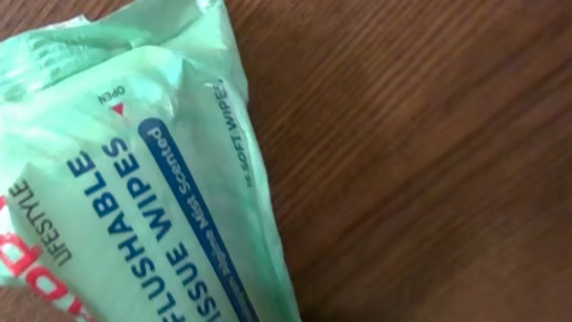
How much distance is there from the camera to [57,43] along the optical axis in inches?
3.27

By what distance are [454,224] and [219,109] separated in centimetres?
8.0

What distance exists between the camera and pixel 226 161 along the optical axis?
3.41 inches

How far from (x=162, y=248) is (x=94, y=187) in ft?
0.050

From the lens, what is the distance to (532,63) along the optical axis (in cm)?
12.1

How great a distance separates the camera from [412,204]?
129 mm

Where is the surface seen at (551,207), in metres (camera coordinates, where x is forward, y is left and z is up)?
(0.135, -0.075, -0.013)

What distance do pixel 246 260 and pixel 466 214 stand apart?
7.3 cm

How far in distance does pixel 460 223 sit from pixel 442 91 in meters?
0.038

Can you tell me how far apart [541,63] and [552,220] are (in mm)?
46

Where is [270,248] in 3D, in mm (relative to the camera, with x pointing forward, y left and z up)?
(93, 3, -18)

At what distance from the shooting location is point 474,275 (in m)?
0.139

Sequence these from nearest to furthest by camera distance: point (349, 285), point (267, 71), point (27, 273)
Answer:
point (27, 273)
point (267, 71)
point (349, 285)

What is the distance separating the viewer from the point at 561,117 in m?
0.127

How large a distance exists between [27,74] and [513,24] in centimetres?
10.9

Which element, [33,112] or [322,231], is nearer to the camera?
[33,112]

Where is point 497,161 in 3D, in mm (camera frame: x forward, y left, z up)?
(128, -56, 0)

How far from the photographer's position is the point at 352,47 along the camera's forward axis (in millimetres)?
114

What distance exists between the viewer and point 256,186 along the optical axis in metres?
0.091

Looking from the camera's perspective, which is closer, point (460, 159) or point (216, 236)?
point (216, 236)

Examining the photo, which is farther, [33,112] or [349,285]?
[349,285]

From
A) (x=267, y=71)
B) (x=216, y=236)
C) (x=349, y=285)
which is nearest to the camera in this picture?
(x=216, y=236)

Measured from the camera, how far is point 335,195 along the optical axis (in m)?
0.125
